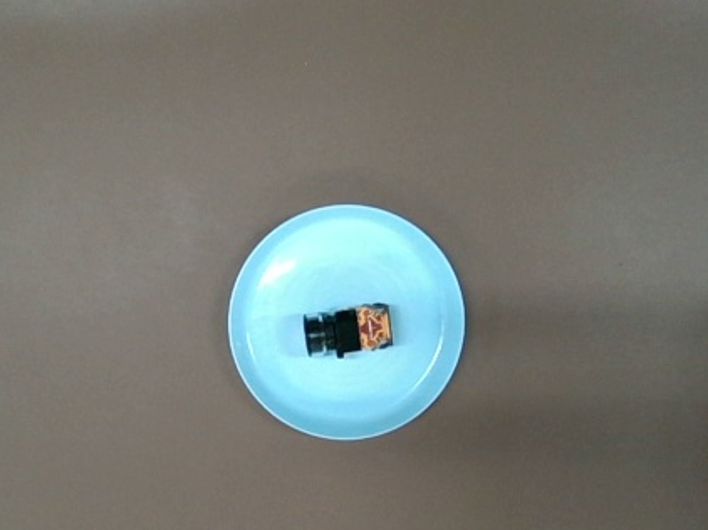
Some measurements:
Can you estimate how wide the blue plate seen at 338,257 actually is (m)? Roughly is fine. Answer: 0.19
